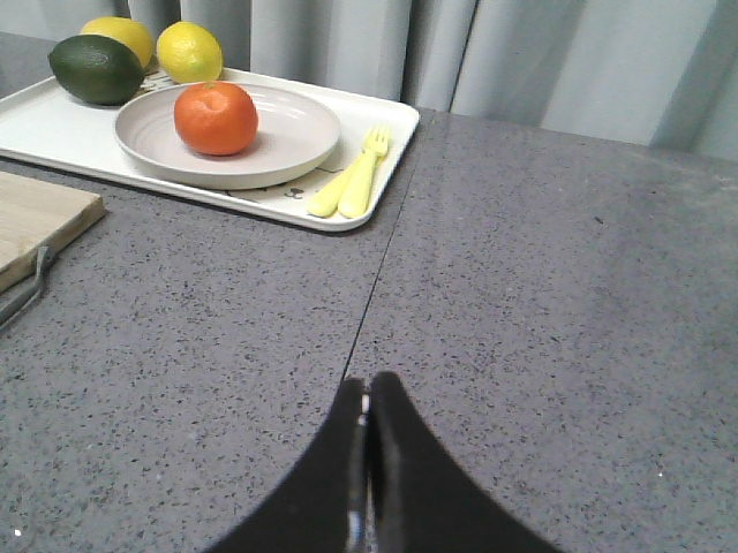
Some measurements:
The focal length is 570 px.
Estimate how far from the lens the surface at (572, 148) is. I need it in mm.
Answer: ~617 millimetres
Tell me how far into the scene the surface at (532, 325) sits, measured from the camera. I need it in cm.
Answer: ~37.3 centimetres
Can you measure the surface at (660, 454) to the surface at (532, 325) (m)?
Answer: ~0.104 metres
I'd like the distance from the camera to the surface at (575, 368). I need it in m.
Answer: ~0.345 metres
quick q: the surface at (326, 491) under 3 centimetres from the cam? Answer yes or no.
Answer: no
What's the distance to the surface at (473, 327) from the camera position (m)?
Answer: ~0.366 metres
